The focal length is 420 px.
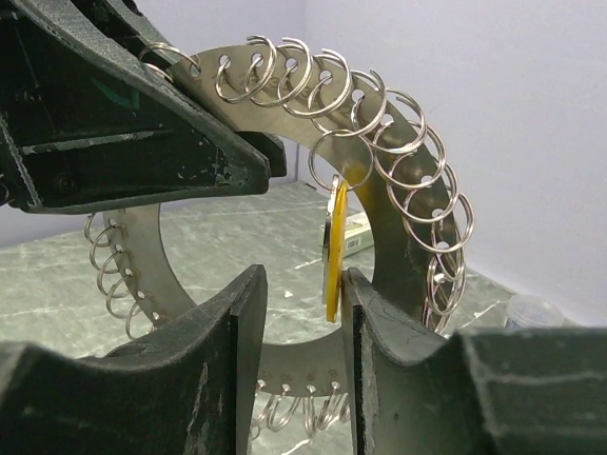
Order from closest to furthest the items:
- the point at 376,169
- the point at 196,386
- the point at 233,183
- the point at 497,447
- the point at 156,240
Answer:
the point at 497,447
the point at 196,386
the point at 376,169
the point at 233,183
the point at 156,240

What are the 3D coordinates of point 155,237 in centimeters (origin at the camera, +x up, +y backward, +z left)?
(-0.4, -17.1, 6.0)

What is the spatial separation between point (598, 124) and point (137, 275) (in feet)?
1.788

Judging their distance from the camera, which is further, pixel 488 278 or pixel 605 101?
pixel 488 278

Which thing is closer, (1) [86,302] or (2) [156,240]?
(2) [156,240]

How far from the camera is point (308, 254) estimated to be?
2.143 ft

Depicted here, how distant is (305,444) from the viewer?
1.183 feet

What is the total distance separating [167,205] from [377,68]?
0.455 meters

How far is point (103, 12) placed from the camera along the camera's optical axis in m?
0.145

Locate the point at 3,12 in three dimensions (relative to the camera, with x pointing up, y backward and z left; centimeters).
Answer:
(6.2, -12.1, 8.6)

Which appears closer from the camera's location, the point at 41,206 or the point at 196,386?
the point at 196,386

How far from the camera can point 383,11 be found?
0.678 metres

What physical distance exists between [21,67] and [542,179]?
1.937 feet

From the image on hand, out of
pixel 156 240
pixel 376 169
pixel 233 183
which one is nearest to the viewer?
pixel 376 169

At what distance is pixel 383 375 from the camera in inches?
2.36

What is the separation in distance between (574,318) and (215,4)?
739 millimetres

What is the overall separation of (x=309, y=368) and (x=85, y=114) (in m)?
0.122

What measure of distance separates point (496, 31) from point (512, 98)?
0.093 m

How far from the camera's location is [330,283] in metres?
0.130

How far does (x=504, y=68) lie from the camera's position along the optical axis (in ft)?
1.806

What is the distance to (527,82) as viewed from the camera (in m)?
0.533

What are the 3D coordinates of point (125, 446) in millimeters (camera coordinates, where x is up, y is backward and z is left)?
(-25, -48, 20)

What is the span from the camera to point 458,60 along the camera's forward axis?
598 millimetres
